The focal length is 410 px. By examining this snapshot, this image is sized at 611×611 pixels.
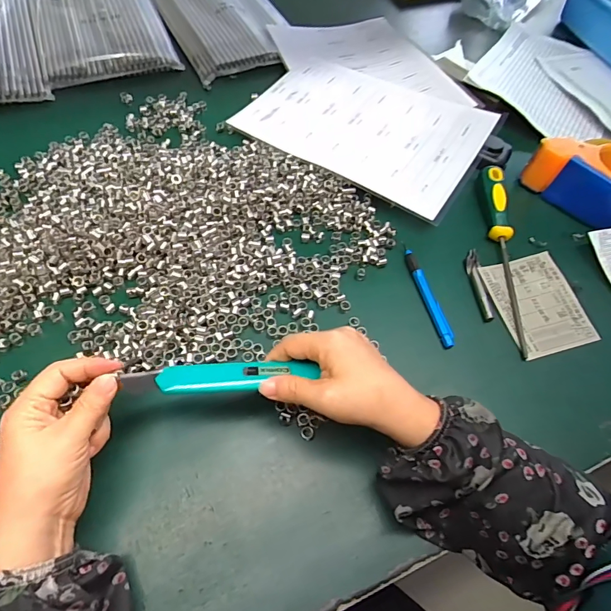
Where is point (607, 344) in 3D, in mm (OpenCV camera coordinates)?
(313, 40, 426)

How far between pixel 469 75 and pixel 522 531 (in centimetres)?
59.1

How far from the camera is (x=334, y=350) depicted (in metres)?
0.293

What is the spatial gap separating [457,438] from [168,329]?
262 mm

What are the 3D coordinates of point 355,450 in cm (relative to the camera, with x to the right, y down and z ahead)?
(4.2, 12.2, 34.4)

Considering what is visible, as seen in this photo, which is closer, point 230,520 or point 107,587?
point 107,587

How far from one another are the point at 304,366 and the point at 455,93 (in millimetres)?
486

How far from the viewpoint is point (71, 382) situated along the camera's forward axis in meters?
0.288

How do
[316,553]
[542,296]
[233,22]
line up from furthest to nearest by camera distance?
[233,22] → [542,296] → [316,553]

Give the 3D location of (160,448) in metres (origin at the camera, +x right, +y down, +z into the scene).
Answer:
(-0.121, 0.119, 0.343)

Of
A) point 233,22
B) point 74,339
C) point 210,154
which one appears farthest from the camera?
point 233,22

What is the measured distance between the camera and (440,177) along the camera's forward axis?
49.8 centimetres

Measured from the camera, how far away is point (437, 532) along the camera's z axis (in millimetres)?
317

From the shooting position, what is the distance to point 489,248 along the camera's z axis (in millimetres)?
477

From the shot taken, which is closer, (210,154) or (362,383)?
(362,383)

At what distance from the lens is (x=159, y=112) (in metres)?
0.554

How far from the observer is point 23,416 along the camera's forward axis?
264mm

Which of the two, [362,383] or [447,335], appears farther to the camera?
[447,335]

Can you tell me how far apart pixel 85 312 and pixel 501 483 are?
0.384m

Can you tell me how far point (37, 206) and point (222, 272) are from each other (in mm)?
227

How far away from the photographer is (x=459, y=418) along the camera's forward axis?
29.0cm

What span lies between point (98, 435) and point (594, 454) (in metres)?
0.419

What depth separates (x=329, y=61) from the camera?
0.636 meters
